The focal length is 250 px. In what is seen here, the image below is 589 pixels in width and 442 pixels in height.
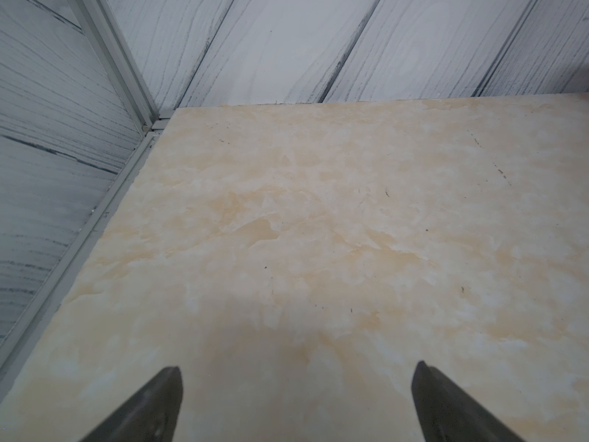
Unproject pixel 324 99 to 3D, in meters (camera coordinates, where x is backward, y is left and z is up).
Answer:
(-0.391, -0.047, 0.174)

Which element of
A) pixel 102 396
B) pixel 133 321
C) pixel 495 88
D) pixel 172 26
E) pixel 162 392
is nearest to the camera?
pixel 162 392

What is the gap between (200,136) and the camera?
12.98 inches

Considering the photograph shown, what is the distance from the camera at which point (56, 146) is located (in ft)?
0.875

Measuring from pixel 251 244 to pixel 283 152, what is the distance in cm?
12.9

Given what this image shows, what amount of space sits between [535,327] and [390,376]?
0.109 m

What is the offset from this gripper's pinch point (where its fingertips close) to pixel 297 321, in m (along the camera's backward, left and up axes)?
(-0.081, -0.004, -0.012)

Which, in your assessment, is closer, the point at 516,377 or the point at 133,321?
the point at 516,377

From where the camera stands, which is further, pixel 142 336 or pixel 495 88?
pixel 495 88

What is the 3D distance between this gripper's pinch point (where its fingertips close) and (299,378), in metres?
0.070

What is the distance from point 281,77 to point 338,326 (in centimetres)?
33.9

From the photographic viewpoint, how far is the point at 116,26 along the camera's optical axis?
0.319 m

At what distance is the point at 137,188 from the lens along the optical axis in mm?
277

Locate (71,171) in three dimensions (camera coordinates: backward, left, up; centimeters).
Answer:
(-27.9, 25.2, 5.2)

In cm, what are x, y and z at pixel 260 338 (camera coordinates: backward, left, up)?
(-16.7, 2.3, -7.6)

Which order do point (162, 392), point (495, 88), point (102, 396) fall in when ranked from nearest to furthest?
point (162, 392), point (102, 396), point (495, 88)

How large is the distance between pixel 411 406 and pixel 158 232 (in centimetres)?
23.4

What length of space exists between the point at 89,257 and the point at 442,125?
41.4 centimetres

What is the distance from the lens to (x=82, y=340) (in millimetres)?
170

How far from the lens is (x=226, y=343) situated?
0.165 m

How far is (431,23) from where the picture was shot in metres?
0.335

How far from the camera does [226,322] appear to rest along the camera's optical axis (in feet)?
0.572

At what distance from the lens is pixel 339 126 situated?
32.9cm

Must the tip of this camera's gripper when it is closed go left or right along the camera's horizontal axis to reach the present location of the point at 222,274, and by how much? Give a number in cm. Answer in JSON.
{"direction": "left", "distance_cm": 5.7}

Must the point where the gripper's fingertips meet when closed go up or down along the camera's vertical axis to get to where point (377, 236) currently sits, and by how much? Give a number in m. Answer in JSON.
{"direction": "up", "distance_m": 0.042}

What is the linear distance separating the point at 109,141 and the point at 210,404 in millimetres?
330
